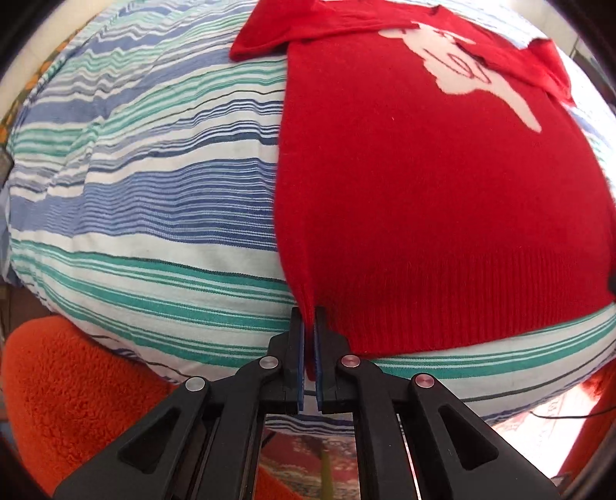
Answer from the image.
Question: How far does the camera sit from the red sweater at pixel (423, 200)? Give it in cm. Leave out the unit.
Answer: 11.0

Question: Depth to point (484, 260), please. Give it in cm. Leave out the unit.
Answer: 10.0

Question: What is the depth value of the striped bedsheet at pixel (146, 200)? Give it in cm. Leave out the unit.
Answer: 13.3

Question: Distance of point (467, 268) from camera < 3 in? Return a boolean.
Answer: false

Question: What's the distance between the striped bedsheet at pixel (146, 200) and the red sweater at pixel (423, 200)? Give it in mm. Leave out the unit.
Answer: 174

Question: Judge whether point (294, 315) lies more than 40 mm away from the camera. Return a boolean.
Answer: true

